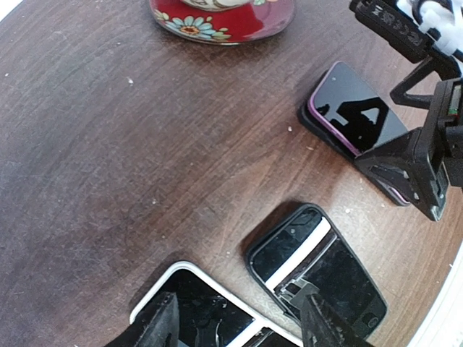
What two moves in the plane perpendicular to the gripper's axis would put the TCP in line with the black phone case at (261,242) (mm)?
16 millimetres right, 28 millimetres down
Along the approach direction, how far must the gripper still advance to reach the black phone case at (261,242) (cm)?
about 7.9 centimetres
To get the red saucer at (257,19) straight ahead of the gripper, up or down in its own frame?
up
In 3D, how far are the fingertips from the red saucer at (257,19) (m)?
about 0.253 metres
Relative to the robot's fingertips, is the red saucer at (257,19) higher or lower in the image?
higher
